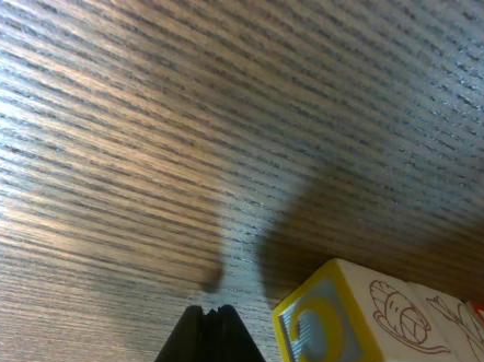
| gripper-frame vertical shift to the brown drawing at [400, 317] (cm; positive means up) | +0.6 |
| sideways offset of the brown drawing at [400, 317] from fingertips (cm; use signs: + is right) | +4.7 |
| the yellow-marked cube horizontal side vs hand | right |
